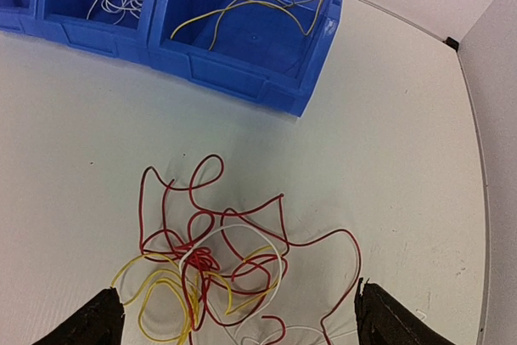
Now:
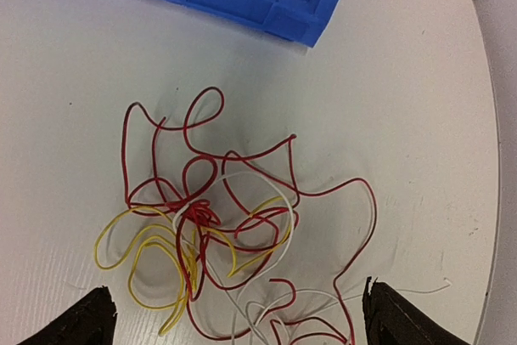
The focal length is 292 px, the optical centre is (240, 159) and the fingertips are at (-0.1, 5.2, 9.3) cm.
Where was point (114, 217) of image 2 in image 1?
[128, 262]
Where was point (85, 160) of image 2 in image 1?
[105, 212]
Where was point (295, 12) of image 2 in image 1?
[283, 87]
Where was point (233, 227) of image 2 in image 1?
[231, 272]
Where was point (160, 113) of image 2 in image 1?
[170, 175]
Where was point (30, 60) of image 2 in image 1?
[55, 122]
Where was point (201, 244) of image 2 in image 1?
[203, 285]
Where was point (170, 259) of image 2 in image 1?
[176, 297]
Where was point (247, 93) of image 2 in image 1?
[244, 158]
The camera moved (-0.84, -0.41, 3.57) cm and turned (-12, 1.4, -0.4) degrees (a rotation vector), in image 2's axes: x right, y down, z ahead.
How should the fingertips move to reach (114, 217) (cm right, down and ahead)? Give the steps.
In image 1: (128, 262)
Lens distortion: too large to triangulate
Depth by eye ≈ 18.5 cm
Right of the camera ≈ -8.6 cm
Down from the camera ≈ 4.0 cm
From the fingertips = (right, down, depth) - fingertips = (-8.6, 4.0, 18.5) - (-0.1, 5.2, 9.3) = (-8.5, -1.2, 9.2) cm
Would closing now pinch that exact spot? no
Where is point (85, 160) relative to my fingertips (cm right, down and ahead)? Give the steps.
In image 1: (105, 212)
Lens distortion: too large to triangulate
Depth by eye ≈ 19.1 cm
Right of the camera ≈ -11.2 cm
Down from the camera ≈ 0.1 cm
From the fingertips = (right, down, depth) - fingertips = (-11.2, 0.1, 19.1) - (-0.1, 5.2, 9.3) = (-11.1, -5.1, 9.8) cm
Would closing now pinch that exact spot? no
